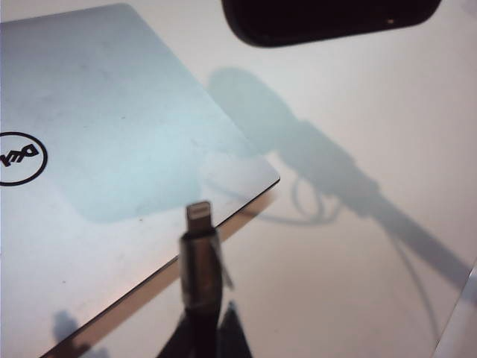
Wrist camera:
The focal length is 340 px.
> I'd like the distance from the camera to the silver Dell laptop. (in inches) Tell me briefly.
Depth: 9.7 in.
